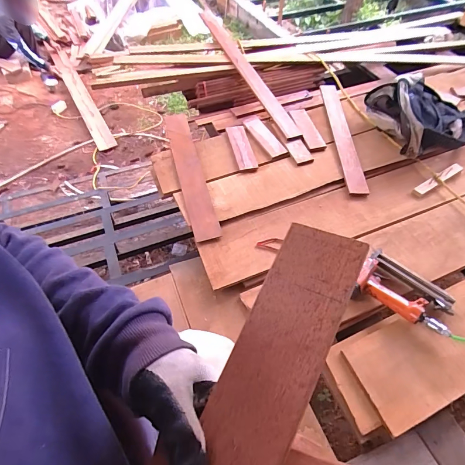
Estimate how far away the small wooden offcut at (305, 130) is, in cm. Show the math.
Edges: (295, 109), (319, 150)
Actual size ≈ 17.4 cm
Size in pixels = √((319 − 295)² + (150 − 109)²) = 48 px
Focal length ≈ 340 px
Depth = focal length × actual size / size in pixels = 340 × 17.4 / 48 = 123.2 cm
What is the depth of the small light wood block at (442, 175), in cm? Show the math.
Edges: (415, 193), (460, 165)
Actual size ≈ 17.3 cm
Size in pixels = √((460 − 415)² + (193 − 165)²) = 53 px
Depth = focal length × actual size / size in pixels = 340 × 17.3 / 53 = 111.0 cm
